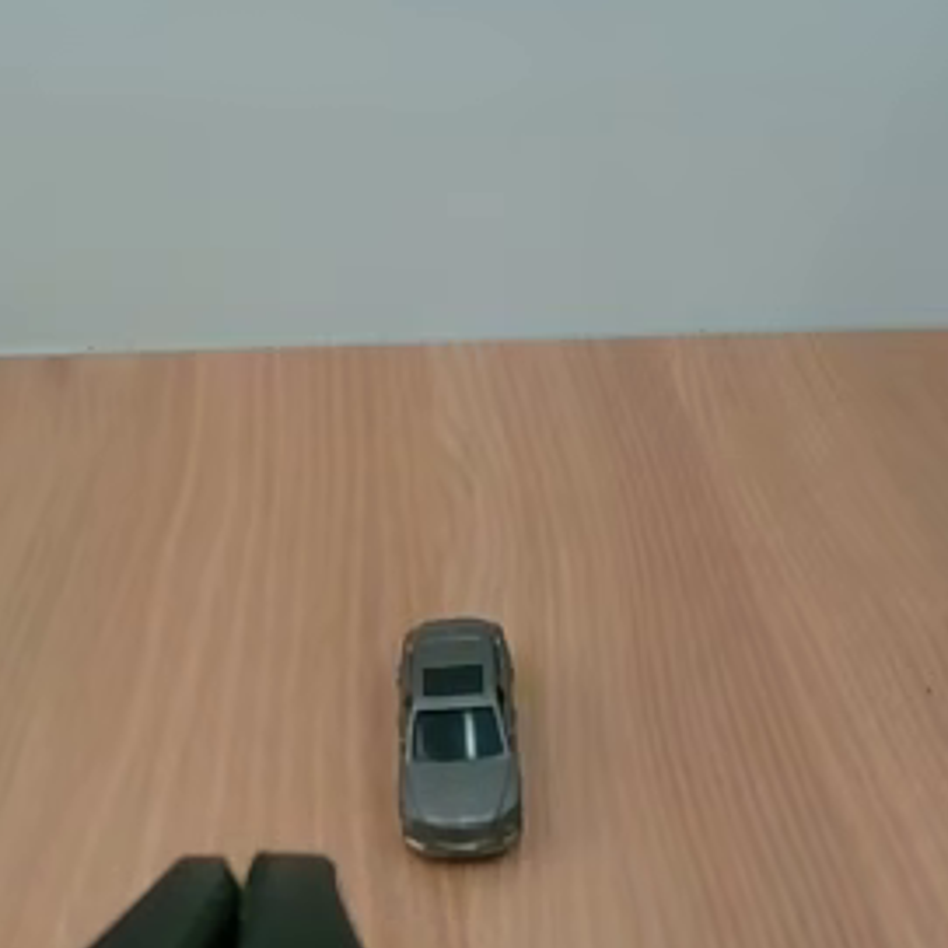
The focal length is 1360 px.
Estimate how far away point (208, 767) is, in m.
0.31
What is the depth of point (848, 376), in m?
0.46
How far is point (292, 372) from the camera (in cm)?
46.7
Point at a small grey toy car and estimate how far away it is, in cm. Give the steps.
Pixel: (456, 669)
Endpoints: (400, 738), (515, 738)
Apparent size = 515 − 400 = 115 px
Real size ≈ 2.5 cm
Depth = focal length × real size ÷ apparent size = 1360 × 2.5 ÷ 115 = 29.6 cm
